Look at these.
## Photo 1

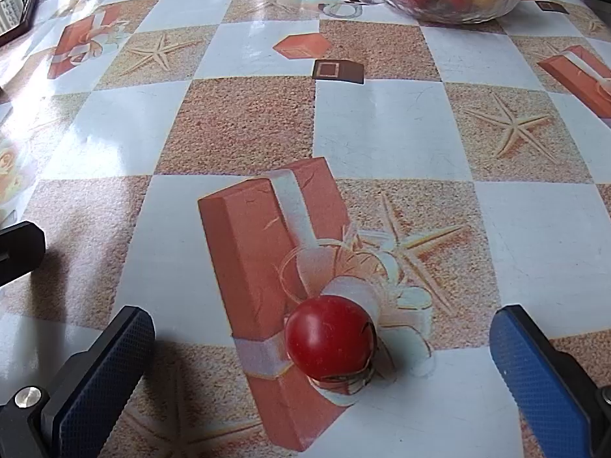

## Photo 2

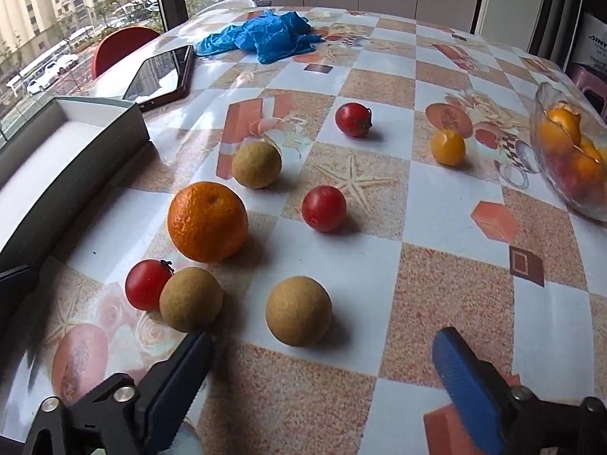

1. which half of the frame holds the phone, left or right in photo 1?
left
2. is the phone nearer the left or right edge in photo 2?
left
